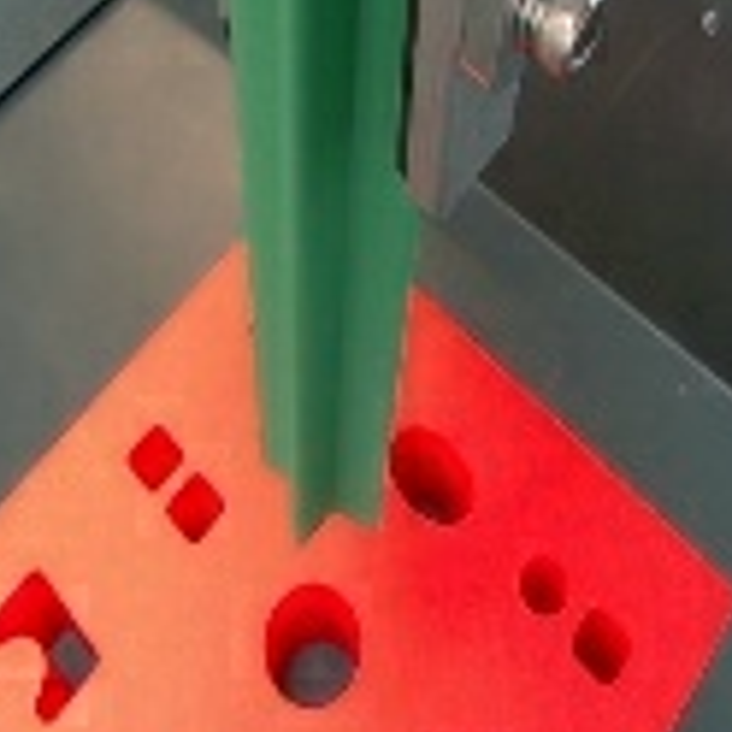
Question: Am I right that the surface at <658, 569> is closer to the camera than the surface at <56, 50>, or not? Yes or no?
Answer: yes

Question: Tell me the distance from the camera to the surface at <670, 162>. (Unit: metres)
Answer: approximately 0.418 m

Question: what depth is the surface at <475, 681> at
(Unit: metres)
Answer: approximately 0.342 m

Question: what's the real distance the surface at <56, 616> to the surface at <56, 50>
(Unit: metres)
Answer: approximately 0.277 m

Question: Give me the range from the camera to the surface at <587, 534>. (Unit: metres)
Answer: approximately 0.363 m

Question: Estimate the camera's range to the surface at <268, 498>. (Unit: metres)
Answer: approximately 0.369 m

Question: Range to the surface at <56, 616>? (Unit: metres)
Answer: approximately 0.377 m

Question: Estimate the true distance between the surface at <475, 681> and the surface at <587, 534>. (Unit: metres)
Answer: approximately 0.062 m

